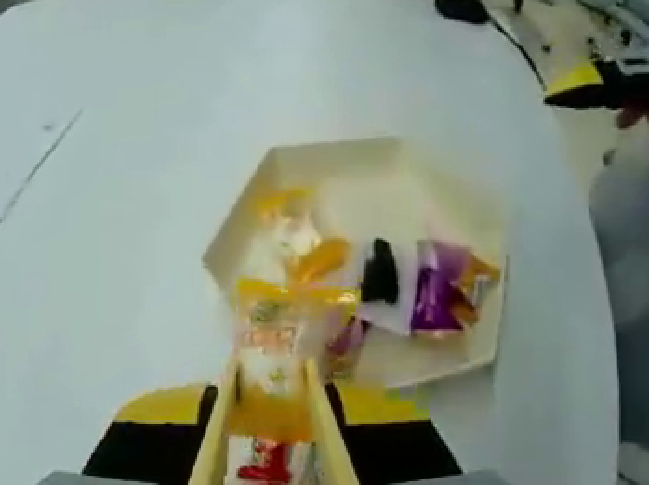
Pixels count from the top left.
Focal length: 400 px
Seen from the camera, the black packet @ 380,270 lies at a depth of 258 millimetres.
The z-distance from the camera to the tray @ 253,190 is 290 millimetres.
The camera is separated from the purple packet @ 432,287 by 254 millimetres.
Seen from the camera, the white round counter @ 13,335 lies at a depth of 232 millimetres.
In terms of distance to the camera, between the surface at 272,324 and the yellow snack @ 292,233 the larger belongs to the yellow snack @ 292,233.
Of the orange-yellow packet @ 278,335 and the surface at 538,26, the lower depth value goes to the orange-yellow packet @ 278,335.
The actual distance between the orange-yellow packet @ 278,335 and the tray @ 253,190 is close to 170 millimetres.
